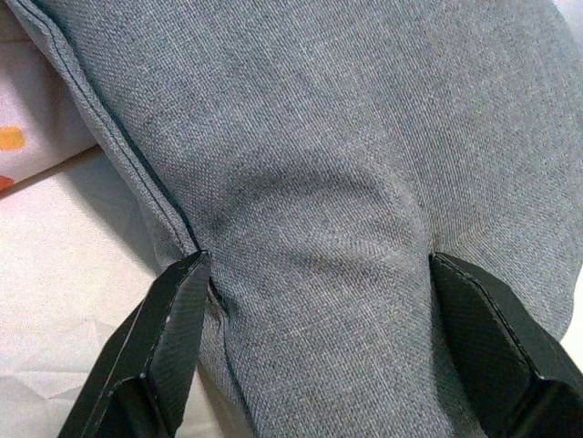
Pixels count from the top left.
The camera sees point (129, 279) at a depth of 13.7cm.
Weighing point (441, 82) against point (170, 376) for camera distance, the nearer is point (170, 376).
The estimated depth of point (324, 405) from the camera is 8.6cm.
